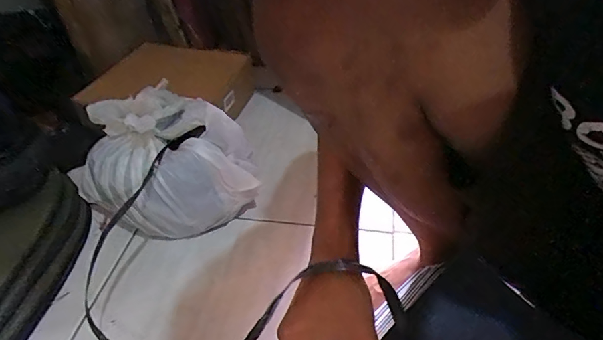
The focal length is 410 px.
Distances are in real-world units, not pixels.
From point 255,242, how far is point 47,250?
10.98 inches

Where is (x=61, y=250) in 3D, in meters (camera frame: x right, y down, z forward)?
(-0.331, 0.111, 0.563)

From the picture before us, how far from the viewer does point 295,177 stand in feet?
2.337

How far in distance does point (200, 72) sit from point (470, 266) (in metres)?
0.574

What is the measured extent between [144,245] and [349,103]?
1.592 feet

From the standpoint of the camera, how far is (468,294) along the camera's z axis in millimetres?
346

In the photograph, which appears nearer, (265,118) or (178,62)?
(178,62)

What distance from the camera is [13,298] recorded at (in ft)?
1.657

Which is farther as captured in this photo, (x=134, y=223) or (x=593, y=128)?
(x=134, y=223)

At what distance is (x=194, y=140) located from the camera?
554 mm

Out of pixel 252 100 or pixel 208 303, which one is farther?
pixel 252 100

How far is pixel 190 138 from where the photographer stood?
0.556 metres

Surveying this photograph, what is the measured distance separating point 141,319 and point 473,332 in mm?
398

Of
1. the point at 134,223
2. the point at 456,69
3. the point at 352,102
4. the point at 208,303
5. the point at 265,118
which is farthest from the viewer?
the point at 265,118

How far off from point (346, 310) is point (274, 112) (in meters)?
0.558

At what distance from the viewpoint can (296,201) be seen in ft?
2.228

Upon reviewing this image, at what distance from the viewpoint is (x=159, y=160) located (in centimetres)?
53.1

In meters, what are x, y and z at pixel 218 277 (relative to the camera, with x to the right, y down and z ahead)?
(-0.116, 0.150, 0.570)

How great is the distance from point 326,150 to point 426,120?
0.175 meters

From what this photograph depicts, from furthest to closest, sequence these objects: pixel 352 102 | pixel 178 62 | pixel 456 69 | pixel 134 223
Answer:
1. pixel 178 62
2. pixel 134 223
3. pixel 352 102
4. pixel 456 69

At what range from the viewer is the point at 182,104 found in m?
0.597

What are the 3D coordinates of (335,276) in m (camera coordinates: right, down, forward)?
(0.028, 0.088, 0.336)

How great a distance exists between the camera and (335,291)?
1.084ft
